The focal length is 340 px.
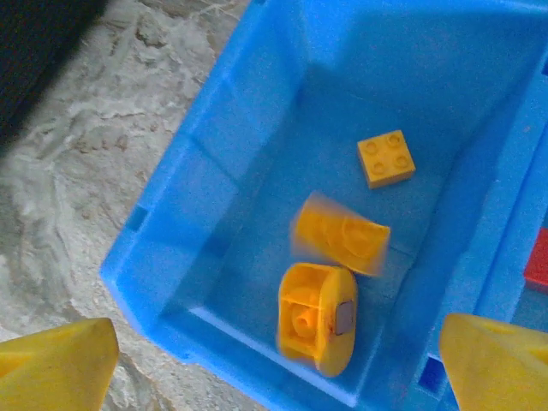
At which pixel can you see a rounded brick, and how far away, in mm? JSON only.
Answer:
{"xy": [318, 318], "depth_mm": 181}

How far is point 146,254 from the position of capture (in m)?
0.170

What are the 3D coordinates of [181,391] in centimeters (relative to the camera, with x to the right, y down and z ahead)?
(-6.9, 13.8, 24.5)

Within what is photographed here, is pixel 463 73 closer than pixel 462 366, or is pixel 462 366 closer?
pixel 462 366

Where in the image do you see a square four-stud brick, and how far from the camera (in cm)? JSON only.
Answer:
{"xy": [386, 158], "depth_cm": 23.5}

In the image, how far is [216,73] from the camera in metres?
0.172

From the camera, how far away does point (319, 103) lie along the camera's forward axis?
273 millimetres

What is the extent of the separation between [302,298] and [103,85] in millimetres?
298

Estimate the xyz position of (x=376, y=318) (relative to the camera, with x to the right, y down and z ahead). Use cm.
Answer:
(6.9, 7.7, 22.7)

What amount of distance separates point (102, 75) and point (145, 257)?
0.846 ft

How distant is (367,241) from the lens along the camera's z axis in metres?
0.213

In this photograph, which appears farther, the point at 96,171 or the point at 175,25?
the point at 175,25

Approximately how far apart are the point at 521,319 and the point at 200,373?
22.0 cm

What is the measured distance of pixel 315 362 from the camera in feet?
0.613

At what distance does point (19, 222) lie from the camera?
31.5cm

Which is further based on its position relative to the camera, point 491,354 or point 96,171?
point 96,171

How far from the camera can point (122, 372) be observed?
0.258m

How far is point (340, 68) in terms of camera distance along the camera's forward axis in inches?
9.59

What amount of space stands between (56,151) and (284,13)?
26.5cm
